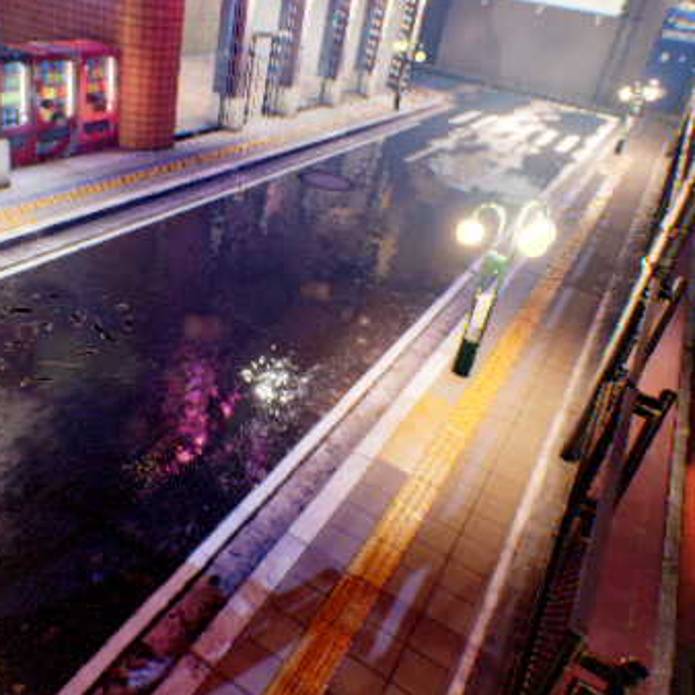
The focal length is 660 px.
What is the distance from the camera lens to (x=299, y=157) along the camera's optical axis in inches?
650

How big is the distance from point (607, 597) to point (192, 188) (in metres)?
10.9

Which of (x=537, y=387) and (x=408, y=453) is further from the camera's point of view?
(x=537, y=387)

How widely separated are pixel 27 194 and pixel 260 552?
27.1 ft

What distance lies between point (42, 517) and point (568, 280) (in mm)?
9721

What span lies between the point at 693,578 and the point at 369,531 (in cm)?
1226

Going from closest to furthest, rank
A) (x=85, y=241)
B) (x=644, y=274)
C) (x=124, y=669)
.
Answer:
(x=124, y=669)
(x=644, y=274)
(x=85, y=241)

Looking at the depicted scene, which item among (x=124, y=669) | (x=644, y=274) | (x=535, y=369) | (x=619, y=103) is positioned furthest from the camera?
(x=619, y=103)

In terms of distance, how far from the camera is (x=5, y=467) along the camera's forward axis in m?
5.95

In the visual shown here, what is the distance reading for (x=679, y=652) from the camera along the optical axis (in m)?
13.7

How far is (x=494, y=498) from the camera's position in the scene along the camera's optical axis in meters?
6.86

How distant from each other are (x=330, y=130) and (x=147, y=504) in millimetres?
14939

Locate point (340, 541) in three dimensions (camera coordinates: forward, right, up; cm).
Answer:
(591, -9, -168)

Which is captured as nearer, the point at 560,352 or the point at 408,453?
the point at 408,453

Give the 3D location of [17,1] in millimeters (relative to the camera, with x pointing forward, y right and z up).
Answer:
(13433, -7358, 7741)

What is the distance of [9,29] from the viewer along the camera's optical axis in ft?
45.5

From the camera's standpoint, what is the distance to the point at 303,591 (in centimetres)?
539

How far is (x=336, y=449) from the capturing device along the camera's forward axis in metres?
7.25

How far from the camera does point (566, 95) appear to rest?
3294 centimetres

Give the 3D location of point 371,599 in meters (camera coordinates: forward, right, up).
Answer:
(5.47, 0.16, -2.00)

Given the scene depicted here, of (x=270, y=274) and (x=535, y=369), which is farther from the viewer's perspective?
(x=270, y=274)

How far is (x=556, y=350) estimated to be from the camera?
9.84 m

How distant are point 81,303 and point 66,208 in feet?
9.55
